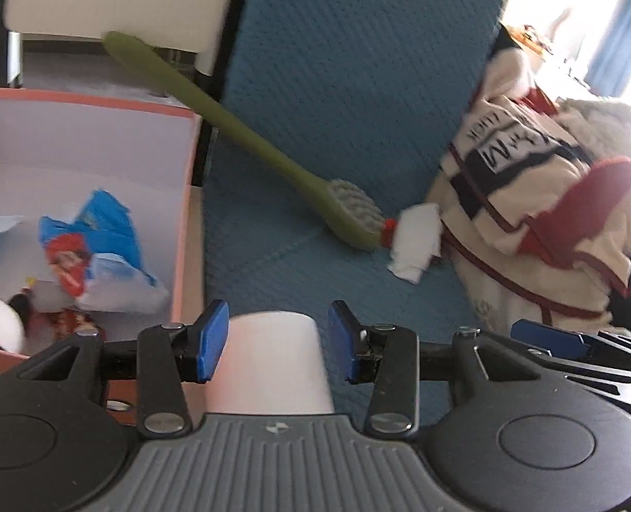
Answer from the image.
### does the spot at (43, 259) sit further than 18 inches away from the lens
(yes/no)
no

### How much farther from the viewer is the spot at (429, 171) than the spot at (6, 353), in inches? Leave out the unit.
17.2

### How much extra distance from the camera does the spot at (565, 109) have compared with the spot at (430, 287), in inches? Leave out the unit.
10.1

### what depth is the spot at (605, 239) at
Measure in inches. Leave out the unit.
14.5

